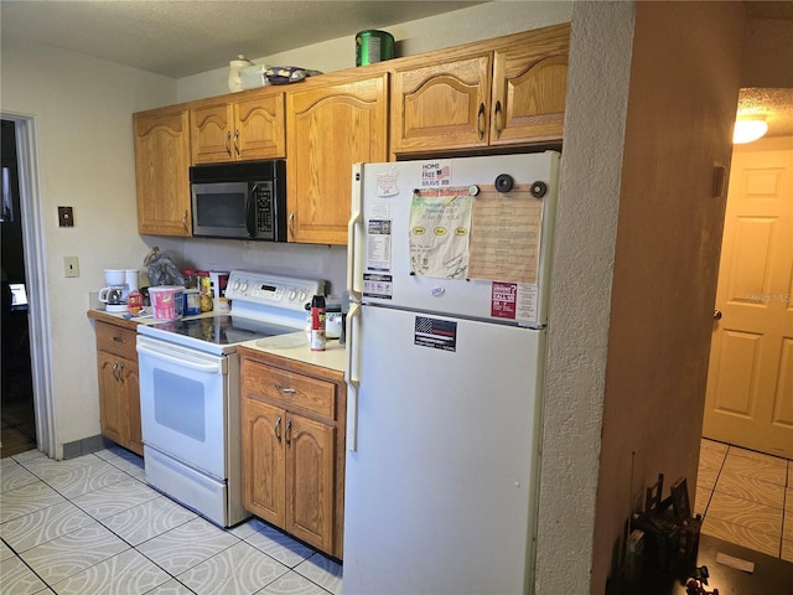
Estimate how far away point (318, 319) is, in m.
2.316
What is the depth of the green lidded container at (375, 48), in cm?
226.2
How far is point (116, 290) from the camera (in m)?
3.178
